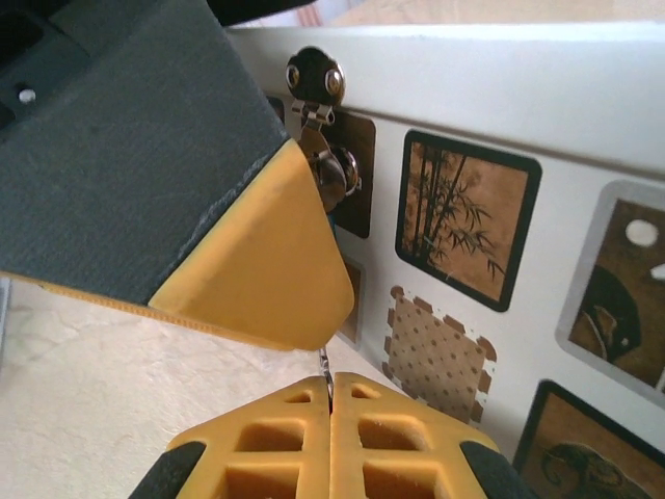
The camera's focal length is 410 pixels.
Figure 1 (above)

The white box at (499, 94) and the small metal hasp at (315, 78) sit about 2 inches from each other.
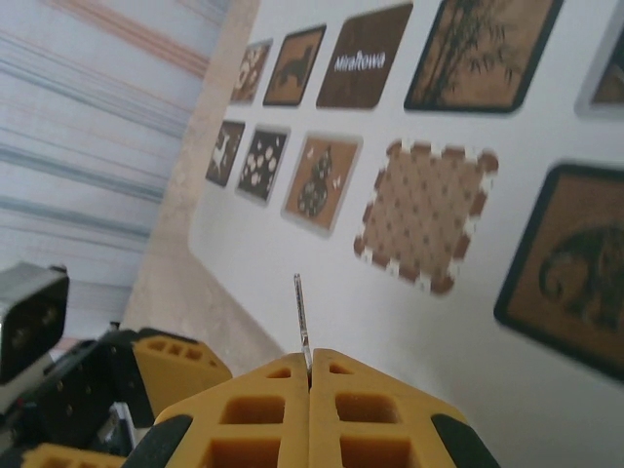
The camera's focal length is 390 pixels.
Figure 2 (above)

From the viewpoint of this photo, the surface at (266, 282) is 7 inches away.
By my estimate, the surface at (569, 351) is 3 inches from the camera.
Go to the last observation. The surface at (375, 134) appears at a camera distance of 5 inches.
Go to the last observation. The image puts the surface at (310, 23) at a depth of 7 inches.
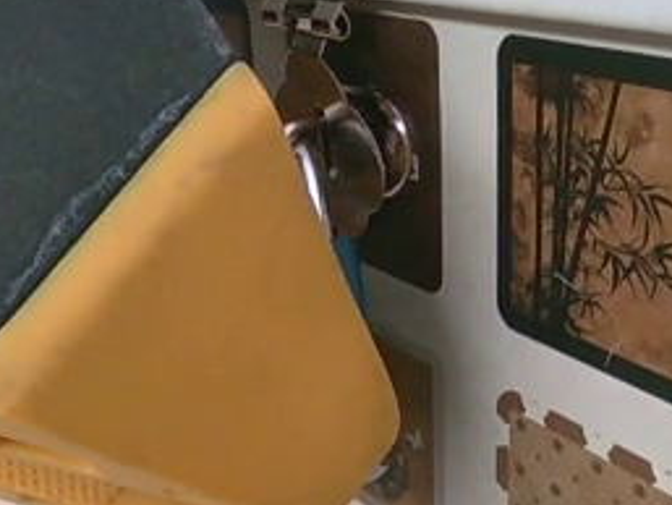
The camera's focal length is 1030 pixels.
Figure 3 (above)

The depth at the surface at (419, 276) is 4 inches.
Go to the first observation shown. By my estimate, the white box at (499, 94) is 2 inches from the camera.
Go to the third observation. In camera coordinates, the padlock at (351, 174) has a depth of 4 inches.
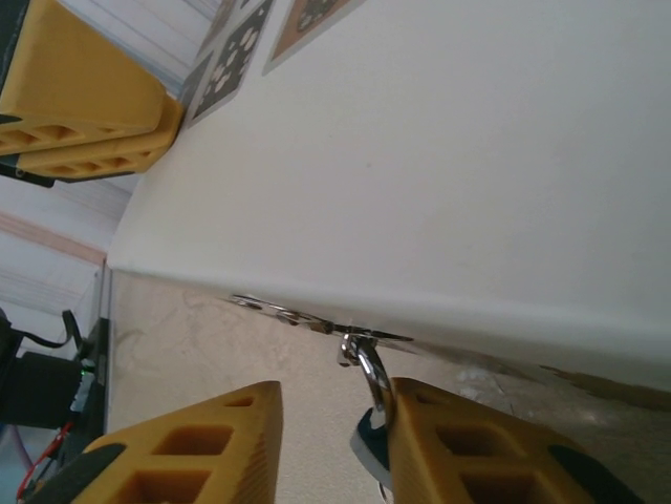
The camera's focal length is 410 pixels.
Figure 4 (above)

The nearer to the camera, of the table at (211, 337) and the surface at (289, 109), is the surface at (289, 109).
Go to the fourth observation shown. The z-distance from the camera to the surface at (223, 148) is 4 inches.
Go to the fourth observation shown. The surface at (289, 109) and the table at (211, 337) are 8 inches apart.
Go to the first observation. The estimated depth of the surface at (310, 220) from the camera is 3 inches.
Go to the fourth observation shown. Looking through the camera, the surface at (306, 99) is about 3 inches away.
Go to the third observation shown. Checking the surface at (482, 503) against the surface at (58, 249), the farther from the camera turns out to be the surface at (482, 503).
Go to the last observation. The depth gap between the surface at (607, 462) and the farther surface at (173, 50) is 20 inches.
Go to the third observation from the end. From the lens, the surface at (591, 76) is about 3 inches away.
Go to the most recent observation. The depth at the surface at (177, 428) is 3 inches.
